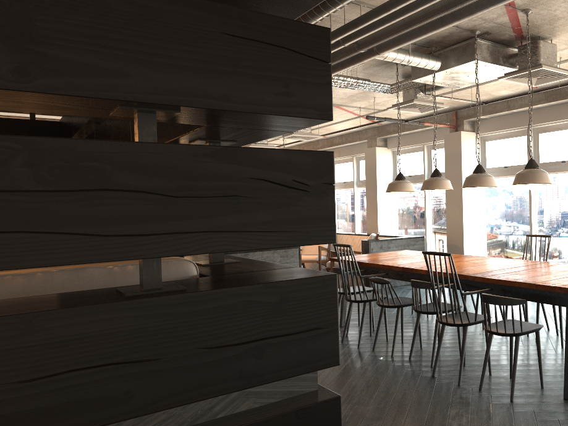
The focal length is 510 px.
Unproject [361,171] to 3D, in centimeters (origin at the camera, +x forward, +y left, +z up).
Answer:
(1268, -183, 101)

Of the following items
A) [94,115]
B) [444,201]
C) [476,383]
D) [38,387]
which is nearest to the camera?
[38,387]

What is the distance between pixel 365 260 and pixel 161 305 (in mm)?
4517

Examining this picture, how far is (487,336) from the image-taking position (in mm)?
3906

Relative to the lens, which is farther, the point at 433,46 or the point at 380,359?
the point at 433,46

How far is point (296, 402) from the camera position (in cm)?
165

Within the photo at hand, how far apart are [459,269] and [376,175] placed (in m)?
6.73

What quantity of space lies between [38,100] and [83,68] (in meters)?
0.14

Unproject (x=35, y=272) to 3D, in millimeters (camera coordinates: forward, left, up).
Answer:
(1738, 655, -167)

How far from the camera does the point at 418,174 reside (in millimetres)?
10601

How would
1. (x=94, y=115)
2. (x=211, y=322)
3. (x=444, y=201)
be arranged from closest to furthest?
(x=211, y=322) < (x=94, y=115) < (x=444, y=201)

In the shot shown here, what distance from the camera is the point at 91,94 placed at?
55.4 inches

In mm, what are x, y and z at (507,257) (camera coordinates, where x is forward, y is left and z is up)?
(8286, -3761, -786)

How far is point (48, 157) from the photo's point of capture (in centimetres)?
138

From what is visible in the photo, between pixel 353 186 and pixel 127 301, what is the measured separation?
11574mm

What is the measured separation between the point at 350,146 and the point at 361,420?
987 cm

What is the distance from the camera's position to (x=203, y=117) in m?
1.66

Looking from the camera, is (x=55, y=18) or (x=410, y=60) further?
(x=410, y=60)

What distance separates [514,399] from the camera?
3350mm

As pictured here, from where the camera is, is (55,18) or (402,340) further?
(402,340)

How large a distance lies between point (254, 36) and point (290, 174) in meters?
0.40

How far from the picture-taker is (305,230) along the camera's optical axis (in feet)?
5.30

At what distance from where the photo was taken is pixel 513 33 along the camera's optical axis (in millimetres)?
4722
